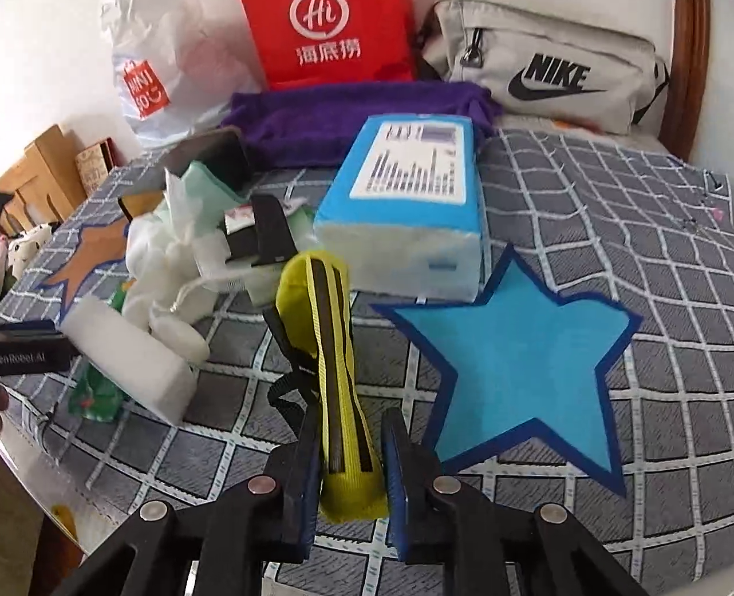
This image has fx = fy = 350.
distant one of the spot at (97, 136), the blue tissue pack located at (401, 197) = The spot at (97, 136).
the spot at (318, 62) minus the spot at (407, 169) depth = 0.230 m.
the spot at (407, 169) → the blue tissue pack located at (401, 197) length = 0.032 m.
sensor-to-spot at (636, 197) distance = 0.270 m.
nearer of the spot at (579, 341) and the spot at (588, 485) = The spot at (588, 485).
distance from camera to the spot at (386, 40) = 0.395 m.
